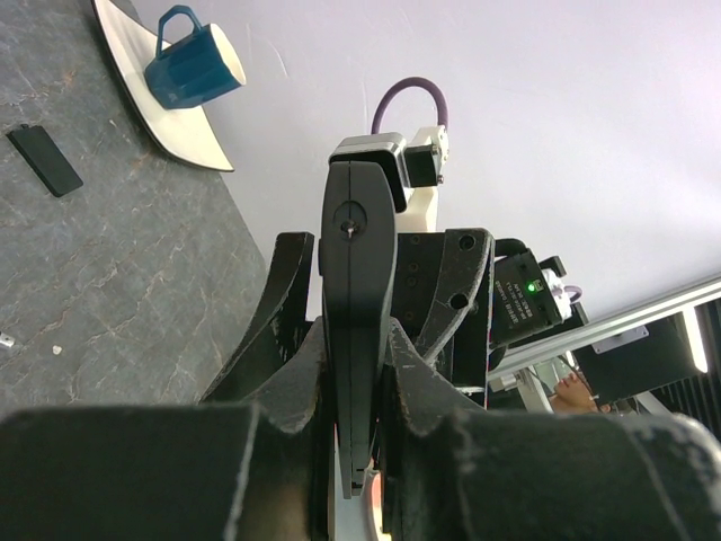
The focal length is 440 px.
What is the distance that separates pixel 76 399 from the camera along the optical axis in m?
0.306

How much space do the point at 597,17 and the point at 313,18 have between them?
44.4 centimetres

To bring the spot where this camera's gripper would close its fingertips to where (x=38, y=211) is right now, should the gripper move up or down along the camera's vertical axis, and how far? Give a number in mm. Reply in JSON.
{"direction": "up", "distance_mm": 66}

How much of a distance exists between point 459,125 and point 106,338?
0.610 meters

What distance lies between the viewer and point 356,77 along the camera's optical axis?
72.4cm

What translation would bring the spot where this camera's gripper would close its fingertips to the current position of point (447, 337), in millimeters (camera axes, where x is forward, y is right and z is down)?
(36, 36, 8)

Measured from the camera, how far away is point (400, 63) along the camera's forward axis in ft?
2.350

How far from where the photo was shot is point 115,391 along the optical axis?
1.122 feet

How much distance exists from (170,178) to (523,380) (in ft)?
3.043

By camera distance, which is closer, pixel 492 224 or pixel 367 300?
pixel 367 300

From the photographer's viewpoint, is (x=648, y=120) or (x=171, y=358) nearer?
(x=171, y=358)

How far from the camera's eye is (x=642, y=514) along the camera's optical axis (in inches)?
1.14

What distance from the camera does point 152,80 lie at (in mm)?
577

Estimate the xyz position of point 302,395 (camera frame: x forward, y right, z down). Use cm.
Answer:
(8.3, -1.2, 2.3)

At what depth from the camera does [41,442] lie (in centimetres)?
3.2

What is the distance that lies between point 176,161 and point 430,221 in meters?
0.462

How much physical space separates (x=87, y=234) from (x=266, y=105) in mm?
438

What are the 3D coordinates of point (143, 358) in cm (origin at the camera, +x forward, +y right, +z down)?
(38.6, -19.7, 7.7)

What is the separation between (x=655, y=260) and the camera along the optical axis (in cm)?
79.6

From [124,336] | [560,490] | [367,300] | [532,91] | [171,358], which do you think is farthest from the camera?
[532,91]

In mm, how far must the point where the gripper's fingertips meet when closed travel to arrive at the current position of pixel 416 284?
89

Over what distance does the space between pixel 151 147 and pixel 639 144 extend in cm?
75.1

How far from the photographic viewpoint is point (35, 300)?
12.06 inches

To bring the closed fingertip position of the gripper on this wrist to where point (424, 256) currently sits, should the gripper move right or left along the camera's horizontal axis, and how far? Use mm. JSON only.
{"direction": "right", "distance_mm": 32}

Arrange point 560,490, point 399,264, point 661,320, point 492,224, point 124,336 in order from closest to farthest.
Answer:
point 560,490 → point 399,264 → point 124,336 → point 492,224 → point 661,320

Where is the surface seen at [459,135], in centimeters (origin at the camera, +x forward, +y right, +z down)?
(74.6, 15.5, -23.0)

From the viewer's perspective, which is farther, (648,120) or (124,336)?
(648,120)
